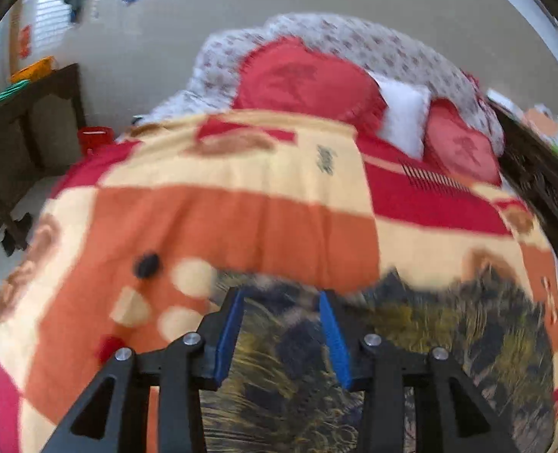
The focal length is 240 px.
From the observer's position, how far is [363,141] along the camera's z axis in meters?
0.363

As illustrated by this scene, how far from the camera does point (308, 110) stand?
1.674 ft

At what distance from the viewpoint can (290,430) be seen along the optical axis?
0.365 feet

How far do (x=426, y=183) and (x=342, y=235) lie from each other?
201 mm

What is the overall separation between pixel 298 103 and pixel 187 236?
0.463m

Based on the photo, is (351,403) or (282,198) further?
(282,198)

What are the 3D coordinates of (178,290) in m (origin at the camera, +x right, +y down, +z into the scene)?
(-0.079, 0.050, 0.168)

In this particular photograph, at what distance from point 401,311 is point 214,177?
0.706ft

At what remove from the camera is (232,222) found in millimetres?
203

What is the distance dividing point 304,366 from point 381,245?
126 millimetres

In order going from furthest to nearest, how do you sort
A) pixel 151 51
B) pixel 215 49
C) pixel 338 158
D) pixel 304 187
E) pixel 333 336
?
pixel 151 51
pixel 215 49
pixel 338 158
pixel 304 187
pixel 333 336

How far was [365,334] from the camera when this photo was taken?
7.4 cm

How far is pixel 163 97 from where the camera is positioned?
0.991 m

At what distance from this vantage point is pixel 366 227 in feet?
0.705

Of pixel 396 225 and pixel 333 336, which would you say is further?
pixel 396 225

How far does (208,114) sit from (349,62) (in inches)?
16.41

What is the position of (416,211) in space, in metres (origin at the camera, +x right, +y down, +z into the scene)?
(0.163, -0.020, 0.244)

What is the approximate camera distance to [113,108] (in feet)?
3.312

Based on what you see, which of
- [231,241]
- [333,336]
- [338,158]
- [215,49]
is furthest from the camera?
[215,49]

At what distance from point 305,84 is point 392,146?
0.281 meters

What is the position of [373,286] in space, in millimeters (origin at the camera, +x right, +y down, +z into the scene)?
(74, 47, 170)

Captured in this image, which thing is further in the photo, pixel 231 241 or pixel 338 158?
pixel 338 158

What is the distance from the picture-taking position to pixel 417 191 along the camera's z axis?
0.277 meters
